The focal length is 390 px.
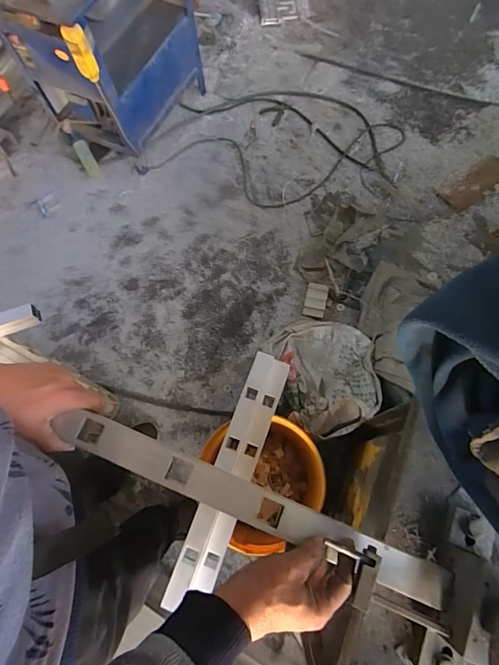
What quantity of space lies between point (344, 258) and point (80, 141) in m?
1.13

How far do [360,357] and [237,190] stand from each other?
85.0cm

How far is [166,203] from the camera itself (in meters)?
1.51

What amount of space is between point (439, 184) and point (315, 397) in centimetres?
98.6

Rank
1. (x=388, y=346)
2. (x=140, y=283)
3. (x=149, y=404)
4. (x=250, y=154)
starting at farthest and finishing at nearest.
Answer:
(x=250, y=154) > (x=140, y=283) > (x=149, y=404) > (x=388, y=346)

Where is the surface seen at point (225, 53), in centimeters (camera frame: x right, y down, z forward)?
(-10.4, -122.0, 168.1)

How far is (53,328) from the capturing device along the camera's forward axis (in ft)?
4.46

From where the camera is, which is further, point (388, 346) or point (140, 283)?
point (140, 283)

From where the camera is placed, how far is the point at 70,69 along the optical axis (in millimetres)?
1187

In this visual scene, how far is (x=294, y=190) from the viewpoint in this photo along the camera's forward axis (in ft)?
4.91

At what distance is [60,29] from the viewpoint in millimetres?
1003

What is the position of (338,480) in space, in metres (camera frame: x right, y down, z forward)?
(0.273, 0.452, 1.179)

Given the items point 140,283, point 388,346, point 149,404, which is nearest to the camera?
point 388,346

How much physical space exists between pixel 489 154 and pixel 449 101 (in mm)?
308

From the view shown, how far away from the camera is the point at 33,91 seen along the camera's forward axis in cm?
138.7

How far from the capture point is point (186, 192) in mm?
1529

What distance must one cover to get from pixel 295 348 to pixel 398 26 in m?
1.61

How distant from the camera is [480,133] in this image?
5.006ft

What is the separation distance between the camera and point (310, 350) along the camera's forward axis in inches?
41.72

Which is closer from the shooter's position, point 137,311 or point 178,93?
point 137,311

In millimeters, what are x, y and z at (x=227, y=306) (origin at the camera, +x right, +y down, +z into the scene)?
(-80, -92, 1369)

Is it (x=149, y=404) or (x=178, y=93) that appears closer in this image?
(x=149, y=404)

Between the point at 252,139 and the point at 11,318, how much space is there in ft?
3.75
